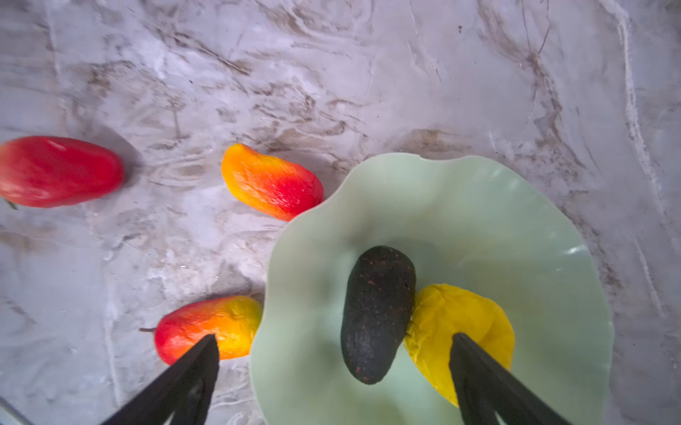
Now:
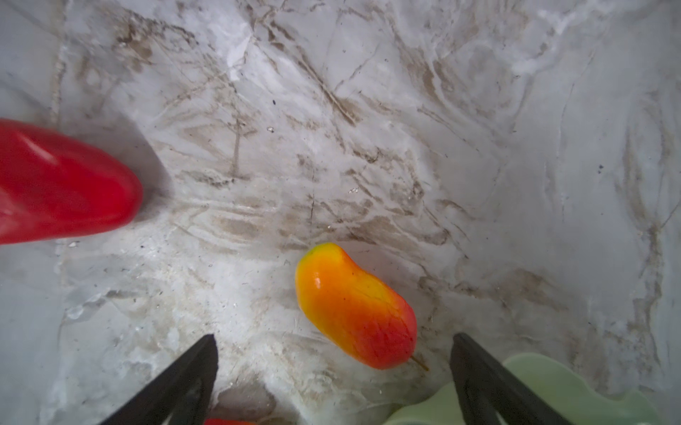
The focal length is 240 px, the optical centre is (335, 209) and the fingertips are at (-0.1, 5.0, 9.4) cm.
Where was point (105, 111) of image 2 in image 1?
[93, 127]
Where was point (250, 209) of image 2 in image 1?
[195, 155]
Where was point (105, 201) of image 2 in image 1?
[101, 170]
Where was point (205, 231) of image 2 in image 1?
[171, 179]
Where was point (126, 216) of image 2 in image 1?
[117, 181]
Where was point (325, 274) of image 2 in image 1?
[236, 164]
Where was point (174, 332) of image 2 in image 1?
[170, 251]
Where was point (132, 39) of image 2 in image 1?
[97, 79]
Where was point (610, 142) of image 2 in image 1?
[462, 5]
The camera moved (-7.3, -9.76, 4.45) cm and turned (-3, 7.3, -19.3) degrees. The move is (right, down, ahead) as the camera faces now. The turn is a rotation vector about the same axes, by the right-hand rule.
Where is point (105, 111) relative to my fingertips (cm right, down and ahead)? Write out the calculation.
Match in image 1: (93, 127)
Lens distortion: small
Without the rotation = (93, 127) rotated by (3, -7.3, 19.3) degrees = (67, 4)
Shift in y = 4 − 111 = -107 px
Pixels from centre = 4 − 209 = -205 px
Depth = (focal length × move down − pixels from centre × move ahead) / shift = (240 × (-9.76) − (-205) × 4.45) / (-107) = (-2342.4 − (-912.25)) / (-107) = -1430.15 / (-107) = 13.4 cm
Right of the camera ≈ -12.9 cm
Down from the camera ≈ -5.2 cm
Offset = (right, down, depth) − fingertips = (-12.9, -5.2, 13.4) − (-0.1, 5.0, 9.4) = (-12.8, -10.2, 4.0) cm
Between the fingers? no
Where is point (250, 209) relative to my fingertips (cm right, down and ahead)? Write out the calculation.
Match in image 1: (195, 155)
Lens distortion: small
Without the rotation = (195, 155) rotated by (3, -7.3, 19.3) degrees = (180, 83)
Shift in y = 83 − 209 = -126 px
Pixels from centre = 83 − 209 = -126 px
Depth = (focal length × move down − pixels from centre × move ahead) / shift = (240 × (-9.76) − (-126) × 4.45) / (-126) = (-2342.4 − (-560.7)) / (-126) = -1781.7 / (-126) = 14.1 cm
Right of the camera = (x − centre x) × depth / focal length = (250 − 335) × 14.1 / 240 = -5.0 cm
Down from the camera = (y − centre y) × depth / focal length = (209 − 209) × 14.1 / 240 = 0.0 cm
Offset = (right, down, depth) − fingertips = (-5.0, 0.0, 14.1) − (-0.1, 5.0, 9.4) = (-4.9, -5.0, 4.7) cm
Between the fingers? no
